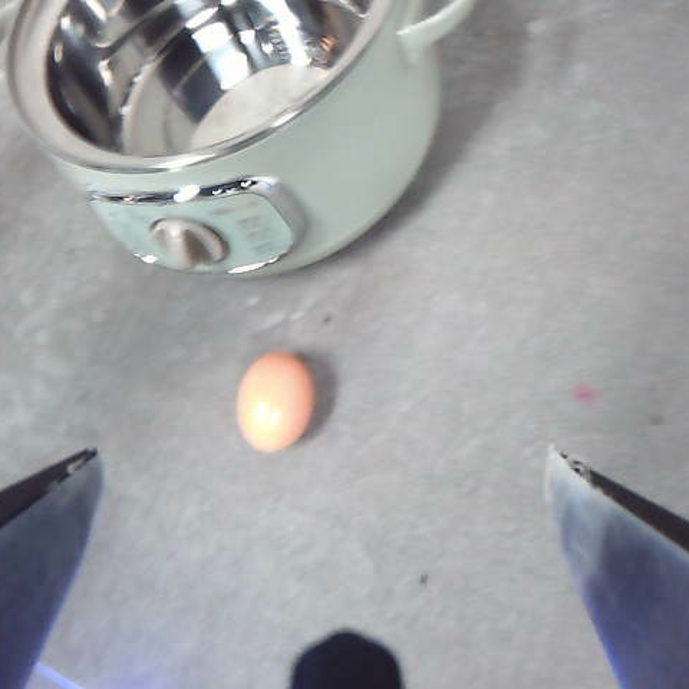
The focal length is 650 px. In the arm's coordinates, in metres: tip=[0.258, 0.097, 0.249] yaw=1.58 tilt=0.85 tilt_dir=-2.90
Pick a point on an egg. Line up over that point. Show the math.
Egg: at (277, 383)
Spot straight below the gripper: (443, 581)
Gap right in the picture ~ -0.083 m
Gap up in the picture ~ 0.103 m
Picture right, in the arm's axes = (cos(yaw), sin(yaw)) = (cos(1.58), sin(1.58)) = (-0.009, 1.000)
Picture up, in the arm's axes = (-sin(yaw), cos(yaw)) = (-1.000, -0.009)
Move = gap right * picture right + gap up * picture up = -0.083 * (-0.009, 1.000) + 0.103 * (-1.000, -0.009) = (-0.102, -0.084) m
Goal = tip + move = (0.258, 0.097) + (-0.102, -0.084) = (0.156, 0.013) m
Distance to move = sqrt((-0.102)**2 + (-0.084)**2) = 0.132 m
Lined up to begin with (within 0.02 m)? 0.132 >= 0.02, so no
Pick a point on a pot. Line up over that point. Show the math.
Pot: at (325, 121)
Spot straight below the gripper: (443, 581)
Gap right in the picture ~ -0.032 m
Gap up in the picture ~ 0.197 m
Picture right, in the arm's axes = (cos(yaw), sin(yaw)) = (cos(1.58), sin(1.58)) = (-0.009, 1.000)
Picture up, in the arm's axes = (-sin(yaw), cos(yaw)) = (-1.000, -0.009)
Move = gap right * picture right + gap up * picture up = -0.032 * (-0.009, 1.000) + 0.197 * (-1.000, -0.009) = (-0.197, -0.034) m
Goal = tip + move = (0.258, 0.097) + (-0.197, -0.034) = (0.061, 0.063) m
Distance to move = sqrt((-0.197)**2 + (-0.034)**2) = 0.200 m
Lined up to begin with (within 0.02 m)? 0.200 >= 0.02, so no
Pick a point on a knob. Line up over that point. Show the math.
Knob: at (188, 243)
Spot straight below the gripper: (443, 581)
Gap right in the picture ~ -0.117 m
Gap up in the picture ~ 0.162 m
Picture right, in the arm's axes = (cos(yaw), sin(yaw)) = (cos(1.58), sin(1.58)) = (-0.009, 1.000)
Picture up, in the arm's axes = (-sin(yaw), cos(yaw)) = (-1.000, -0.009)
Move = gap right * picture right + gap up * picture up = -0.117 * (-0.009, 1.000) + 0.162 * (-1.000, -0.009) = (-0.161, -0.118) m
Goal = tip + move = (0.258, 0.097) + (-0.161, -0.118) = (0.097, -0.021) m
Distance to move = sqrt((-0.161)**2 + (-0.118)**2) = 0.200 m
Lined up to begin with (within 0.02 m)? 0.200 >= 0.02, so no
